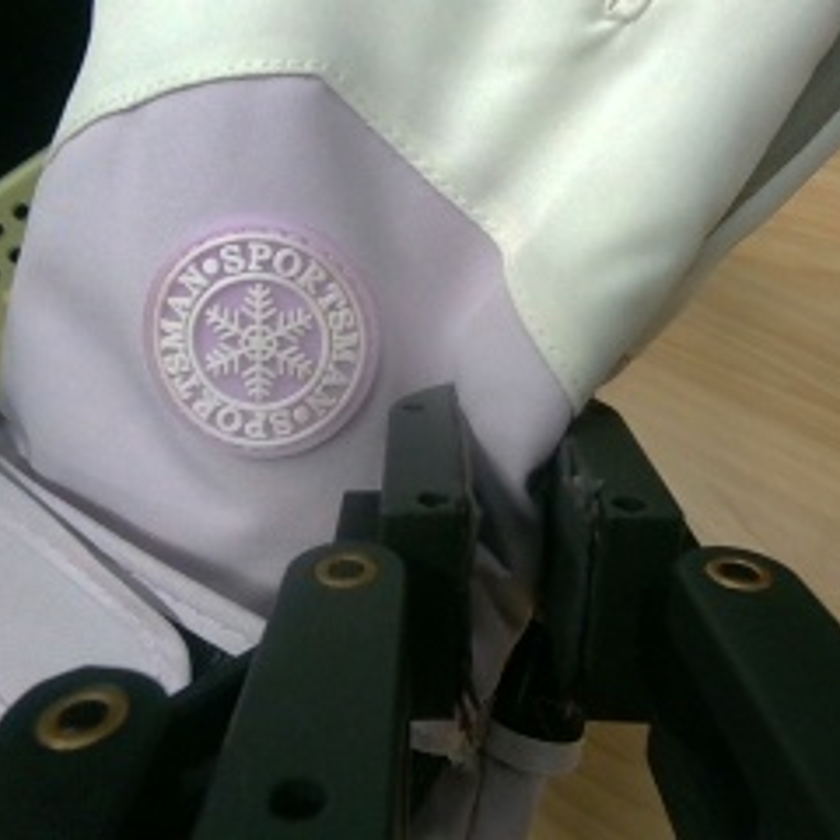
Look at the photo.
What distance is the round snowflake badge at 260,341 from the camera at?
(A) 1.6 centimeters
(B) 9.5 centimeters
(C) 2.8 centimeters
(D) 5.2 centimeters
B
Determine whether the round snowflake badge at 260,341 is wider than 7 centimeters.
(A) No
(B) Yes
A
